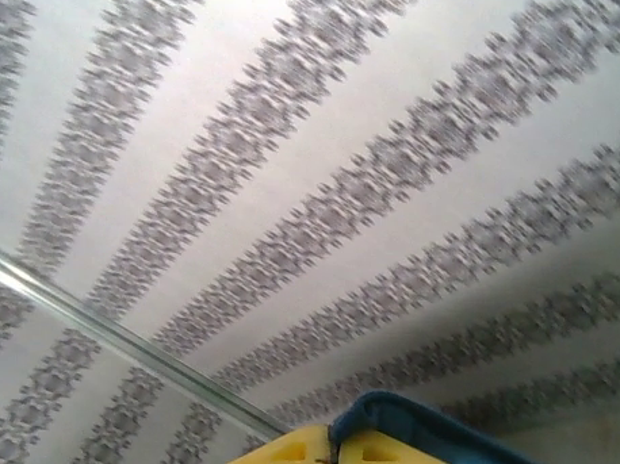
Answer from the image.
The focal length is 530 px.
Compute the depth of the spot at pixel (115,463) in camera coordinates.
Roughly 912mm.
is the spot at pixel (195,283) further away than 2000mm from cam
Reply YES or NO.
NO.
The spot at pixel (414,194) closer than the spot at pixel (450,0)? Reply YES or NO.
NO.
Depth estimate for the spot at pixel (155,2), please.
Roughly 491mm.
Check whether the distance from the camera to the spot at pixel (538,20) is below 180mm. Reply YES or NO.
NO.
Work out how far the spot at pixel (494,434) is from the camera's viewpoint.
Roughly 838mm.
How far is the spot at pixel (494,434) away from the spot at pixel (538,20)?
Roughly 675mm.
